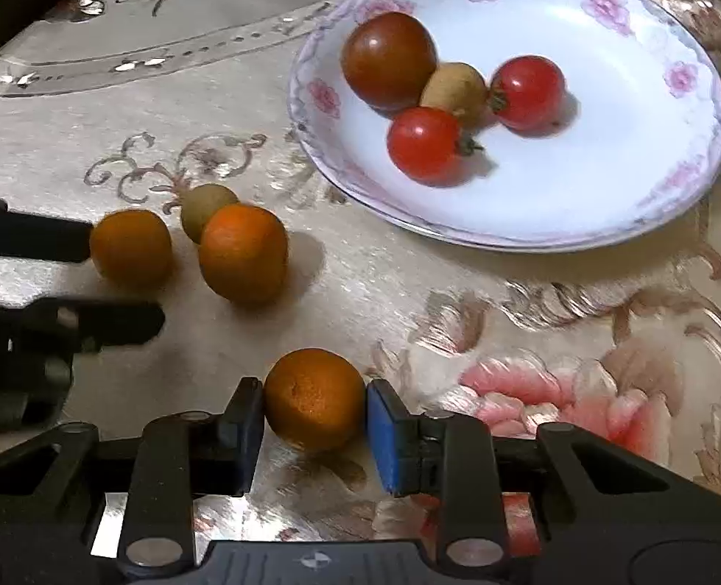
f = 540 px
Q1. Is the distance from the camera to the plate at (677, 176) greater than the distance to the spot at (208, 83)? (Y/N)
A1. N.

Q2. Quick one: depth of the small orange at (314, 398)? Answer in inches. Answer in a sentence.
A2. The small orange at (314, 398) has a depth from the camera of 5.2 inches.

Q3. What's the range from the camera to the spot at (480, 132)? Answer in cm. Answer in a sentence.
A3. Measured from the camera, the spot at (480, 132) is 21.4 centimeters away.

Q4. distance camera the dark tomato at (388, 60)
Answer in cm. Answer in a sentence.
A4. The distance between the lens and the dark tomato at (388, 60) is 19.9 centimeters.

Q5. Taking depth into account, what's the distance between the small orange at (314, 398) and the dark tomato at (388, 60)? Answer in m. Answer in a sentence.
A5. A string stretched from the small orange at (314, 398) to the dark tomato at (388, 60) would measure 0.136 meters.

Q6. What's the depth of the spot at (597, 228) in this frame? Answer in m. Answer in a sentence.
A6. From the lens, the spot at (597, 228) is about 0.165 meters away.

